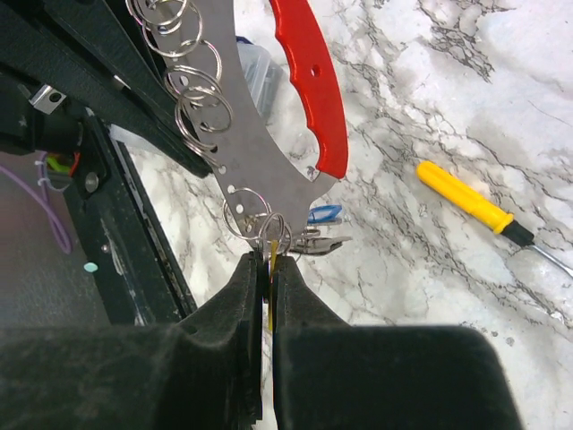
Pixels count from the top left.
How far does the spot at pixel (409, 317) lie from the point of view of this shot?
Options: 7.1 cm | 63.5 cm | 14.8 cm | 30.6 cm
30.6 cm
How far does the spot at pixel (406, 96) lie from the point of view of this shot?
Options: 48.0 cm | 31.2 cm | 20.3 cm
31.2 cm
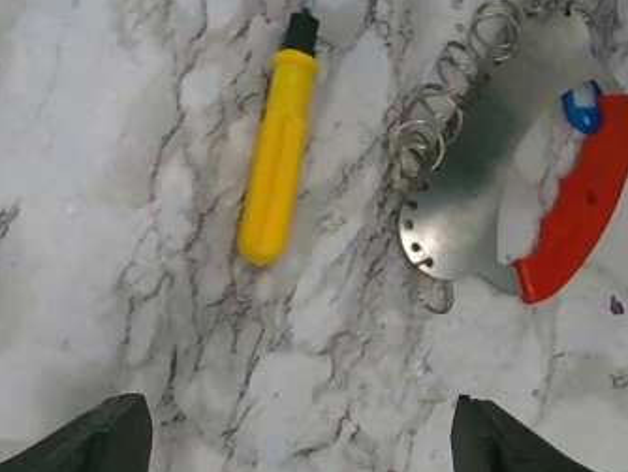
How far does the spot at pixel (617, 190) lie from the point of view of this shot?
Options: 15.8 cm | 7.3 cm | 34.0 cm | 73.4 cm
34.0 cm
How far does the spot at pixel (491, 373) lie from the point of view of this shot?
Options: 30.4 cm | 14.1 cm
30.4 cm
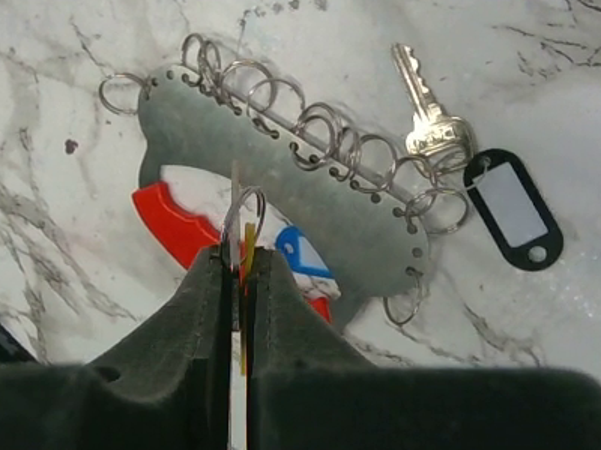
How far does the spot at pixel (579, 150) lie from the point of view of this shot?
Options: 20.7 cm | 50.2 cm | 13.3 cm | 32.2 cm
20.7 cm
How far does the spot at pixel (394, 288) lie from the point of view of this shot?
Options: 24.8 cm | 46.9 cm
24.8 cm
